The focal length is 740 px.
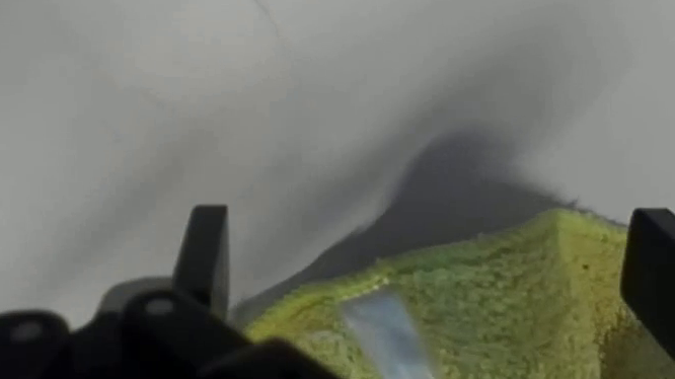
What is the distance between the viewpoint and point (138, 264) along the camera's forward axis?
8.05 inches

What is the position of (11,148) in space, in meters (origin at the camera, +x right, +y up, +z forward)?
(-0.088, 0.011, 0.194)

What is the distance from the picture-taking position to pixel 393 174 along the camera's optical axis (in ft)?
0.688

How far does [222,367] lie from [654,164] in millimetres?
166

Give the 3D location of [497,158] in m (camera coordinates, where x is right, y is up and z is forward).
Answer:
(0.045, 0.009, 0.213)

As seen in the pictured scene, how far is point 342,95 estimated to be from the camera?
204 mm

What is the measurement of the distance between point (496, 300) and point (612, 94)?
0.224ft

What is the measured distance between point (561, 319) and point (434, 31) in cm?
8.4

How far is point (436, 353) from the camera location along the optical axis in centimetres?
19.9

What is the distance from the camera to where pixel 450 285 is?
201 mm

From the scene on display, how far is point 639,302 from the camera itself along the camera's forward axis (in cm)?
16.2

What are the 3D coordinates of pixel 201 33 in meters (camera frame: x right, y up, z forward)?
(-0.037, 0.042, 0.196)

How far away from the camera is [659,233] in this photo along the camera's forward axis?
0.151 meters

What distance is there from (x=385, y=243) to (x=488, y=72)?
56 millimetres

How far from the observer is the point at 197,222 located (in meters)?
0.146

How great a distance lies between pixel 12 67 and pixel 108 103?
0.088ft

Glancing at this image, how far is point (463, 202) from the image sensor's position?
21.3 centimetres

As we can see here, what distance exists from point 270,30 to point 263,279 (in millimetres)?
69
